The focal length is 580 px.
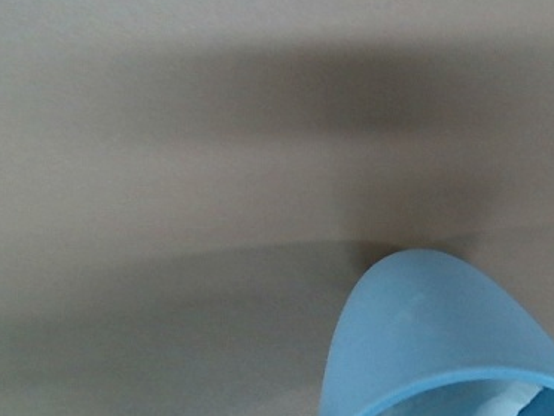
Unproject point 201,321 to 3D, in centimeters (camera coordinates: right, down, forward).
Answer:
(-3.0, 4.6, 23.9)

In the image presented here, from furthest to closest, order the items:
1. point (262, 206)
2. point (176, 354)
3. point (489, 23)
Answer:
point (176, 354) → point (262, 206) → point (489, 23)

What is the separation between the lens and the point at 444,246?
0.743ft

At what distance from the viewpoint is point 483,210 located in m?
0.22

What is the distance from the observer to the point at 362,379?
132mm

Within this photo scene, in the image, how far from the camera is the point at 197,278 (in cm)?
23.2

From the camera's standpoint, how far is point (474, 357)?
120 mm

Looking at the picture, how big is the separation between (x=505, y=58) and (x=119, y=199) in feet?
0.48

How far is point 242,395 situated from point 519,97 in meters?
0.17

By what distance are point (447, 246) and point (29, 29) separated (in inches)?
6.52

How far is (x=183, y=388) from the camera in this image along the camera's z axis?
25.3cm

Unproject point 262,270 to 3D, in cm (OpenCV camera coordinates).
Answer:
(-0.5, 2.5, 23.0)

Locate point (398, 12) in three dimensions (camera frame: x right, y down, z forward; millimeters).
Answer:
(41, -65, 193)

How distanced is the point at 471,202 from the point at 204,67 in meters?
0.11

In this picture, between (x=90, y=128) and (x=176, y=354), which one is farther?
(x=176, y=354)

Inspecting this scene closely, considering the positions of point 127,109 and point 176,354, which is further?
point 176,354

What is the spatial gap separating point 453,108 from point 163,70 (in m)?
0.10

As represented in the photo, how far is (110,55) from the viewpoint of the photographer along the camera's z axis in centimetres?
19.9

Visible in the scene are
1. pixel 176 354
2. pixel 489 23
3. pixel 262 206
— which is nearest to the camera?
pixel 489 23

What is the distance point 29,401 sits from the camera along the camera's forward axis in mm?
254

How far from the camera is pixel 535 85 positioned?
7.93 inches

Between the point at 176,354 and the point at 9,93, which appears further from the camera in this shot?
the point at 176,354

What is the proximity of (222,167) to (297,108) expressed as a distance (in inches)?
1.36
